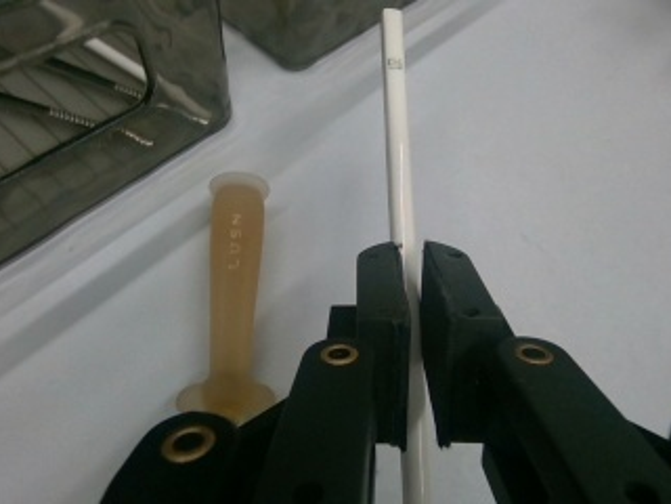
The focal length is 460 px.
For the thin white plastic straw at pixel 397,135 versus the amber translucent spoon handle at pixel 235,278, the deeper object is the amber translucent spoon handle.
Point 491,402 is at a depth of 2.8 in.
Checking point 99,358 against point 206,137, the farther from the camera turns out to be point 206,137.
